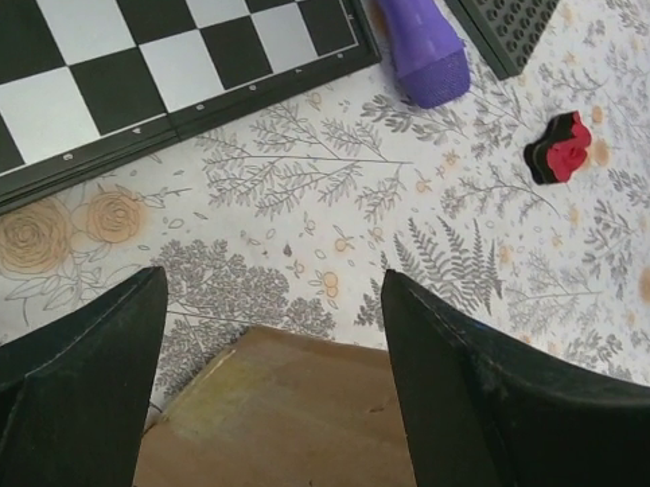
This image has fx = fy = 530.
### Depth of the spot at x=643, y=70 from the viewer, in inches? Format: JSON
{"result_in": 25}

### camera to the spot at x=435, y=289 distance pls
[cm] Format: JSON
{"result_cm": 40}

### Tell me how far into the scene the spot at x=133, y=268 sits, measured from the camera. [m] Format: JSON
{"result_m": 0.26}

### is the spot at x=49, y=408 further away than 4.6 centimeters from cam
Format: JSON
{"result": true}

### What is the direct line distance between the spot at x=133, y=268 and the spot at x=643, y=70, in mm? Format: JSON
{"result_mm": 624}

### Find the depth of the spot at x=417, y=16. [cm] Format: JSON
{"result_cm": 35}

